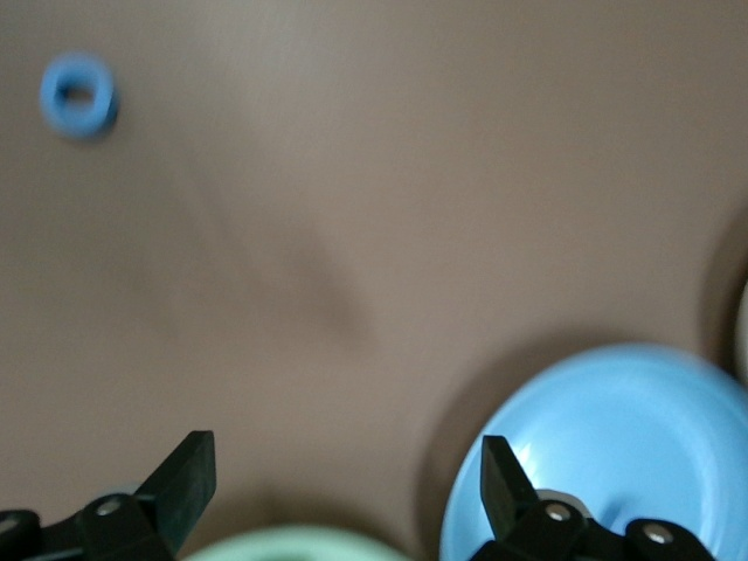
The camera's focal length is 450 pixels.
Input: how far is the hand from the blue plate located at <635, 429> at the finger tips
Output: 19 cm
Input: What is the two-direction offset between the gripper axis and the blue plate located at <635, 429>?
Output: right: 16 cm and down: 3 cm
